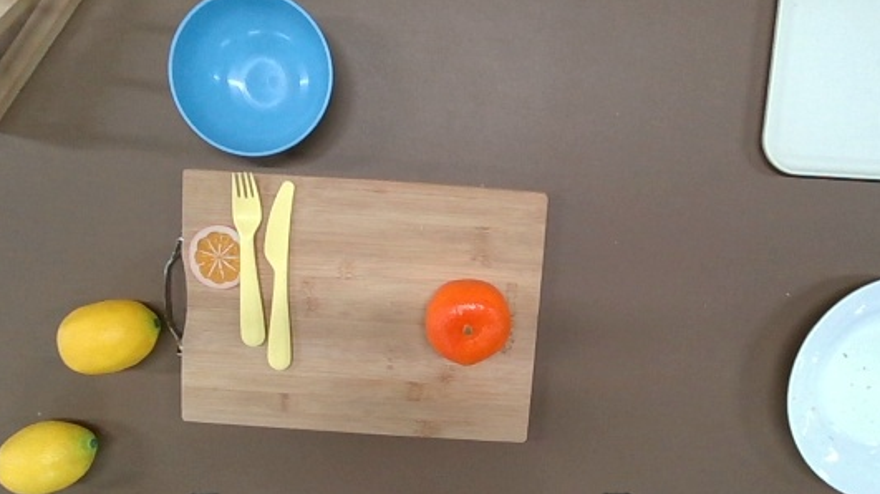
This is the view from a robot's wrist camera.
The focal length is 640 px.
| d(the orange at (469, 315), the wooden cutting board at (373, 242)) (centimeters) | 11.6 |
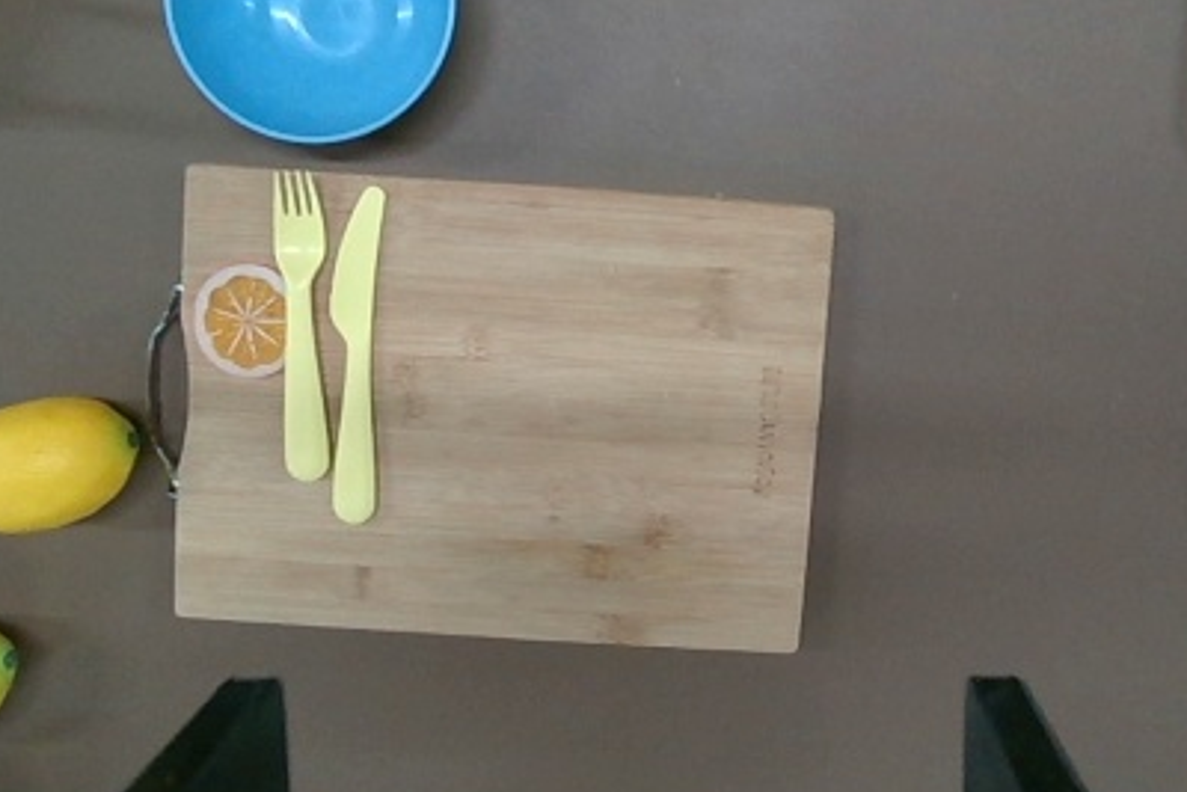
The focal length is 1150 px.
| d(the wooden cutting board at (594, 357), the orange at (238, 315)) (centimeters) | 18.0 |
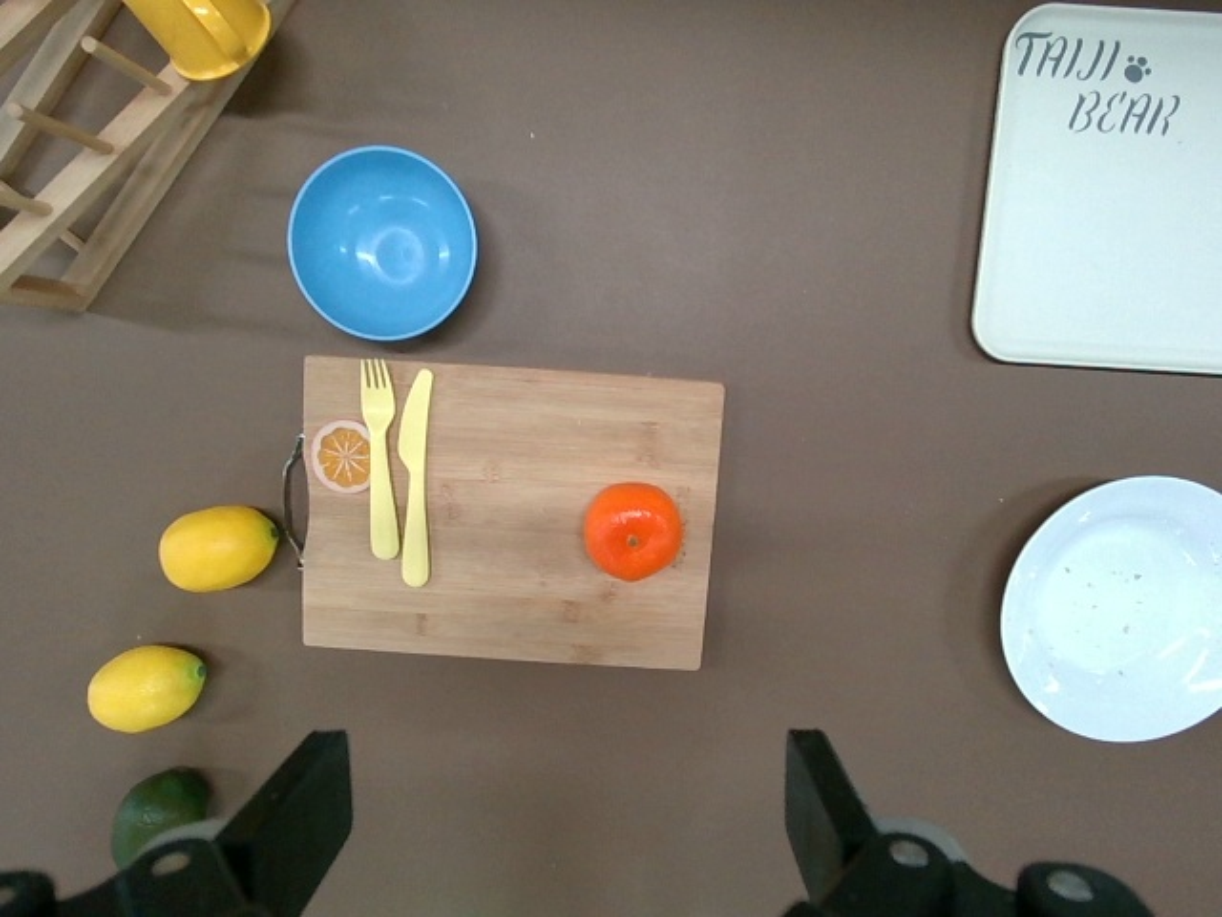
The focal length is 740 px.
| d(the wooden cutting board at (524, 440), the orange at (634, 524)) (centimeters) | 11.6 |
